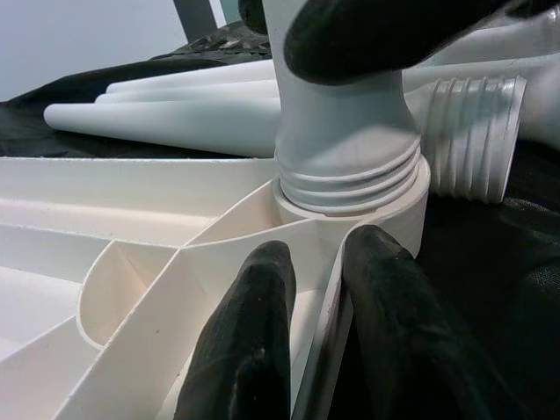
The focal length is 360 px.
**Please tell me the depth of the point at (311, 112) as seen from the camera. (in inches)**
Its depth is about 3.9in.

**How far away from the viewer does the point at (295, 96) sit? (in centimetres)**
That's 10.0cm.

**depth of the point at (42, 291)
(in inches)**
Maybe 7.0in.

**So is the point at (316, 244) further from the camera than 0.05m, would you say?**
Yes

